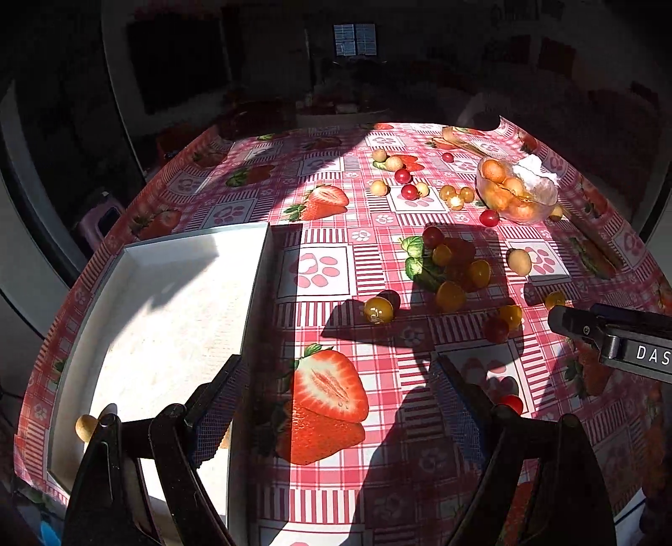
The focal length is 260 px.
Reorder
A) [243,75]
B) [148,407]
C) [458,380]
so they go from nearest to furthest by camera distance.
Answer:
[458,380] → [148,407] → [243,75]

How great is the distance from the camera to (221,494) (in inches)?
4.58

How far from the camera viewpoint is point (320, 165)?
39.9cm

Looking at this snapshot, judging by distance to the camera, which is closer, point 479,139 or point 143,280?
point 143,280

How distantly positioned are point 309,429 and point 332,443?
1.8 centimetres

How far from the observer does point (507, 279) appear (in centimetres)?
22.0

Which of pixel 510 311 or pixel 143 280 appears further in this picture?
pixel 143 280

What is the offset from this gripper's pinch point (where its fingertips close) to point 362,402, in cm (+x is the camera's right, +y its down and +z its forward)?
(1.6, 4.3, 3.2)

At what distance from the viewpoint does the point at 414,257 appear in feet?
0.812

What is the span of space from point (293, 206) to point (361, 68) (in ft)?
7.419

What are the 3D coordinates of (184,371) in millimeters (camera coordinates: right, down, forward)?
(-126, 68, 176)

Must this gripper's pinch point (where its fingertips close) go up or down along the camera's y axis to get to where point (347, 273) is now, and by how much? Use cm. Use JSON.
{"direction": "up", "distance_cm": 4.7}

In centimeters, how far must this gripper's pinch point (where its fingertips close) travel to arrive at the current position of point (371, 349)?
6.4

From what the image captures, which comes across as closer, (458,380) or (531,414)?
(458,380)

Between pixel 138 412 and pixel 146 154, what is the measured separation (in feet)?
7.301

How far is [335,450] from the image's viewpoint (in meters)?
0.142

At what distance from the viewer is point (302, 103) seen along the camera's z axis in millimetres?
1641

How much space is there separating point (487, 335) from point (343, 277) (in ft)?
0.443

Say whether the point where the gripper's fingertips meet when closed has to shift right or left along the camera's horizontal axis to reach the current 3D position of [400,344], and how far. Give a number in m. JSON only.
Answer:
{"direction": "right", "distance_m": 0.047}

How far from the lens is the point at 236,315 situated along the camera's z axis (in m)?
0.213

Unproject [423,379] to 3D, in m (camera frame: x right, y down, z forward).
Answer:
(0.060, 0.065, 0.169)

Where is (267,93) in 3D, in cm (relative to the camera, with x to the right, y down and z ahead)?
(-91.9, -251.3, 258.4)

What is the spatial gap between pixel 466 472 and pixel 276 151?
0.580 m

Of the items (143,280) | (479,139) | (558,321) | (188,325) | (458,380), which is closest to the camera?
(458,380)

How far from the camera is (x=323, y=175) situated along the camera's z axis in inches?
14.52

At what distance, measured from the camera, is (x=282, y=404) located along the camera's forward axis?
0.164 meters

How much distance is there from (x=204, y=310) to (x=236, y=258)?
0.069 m
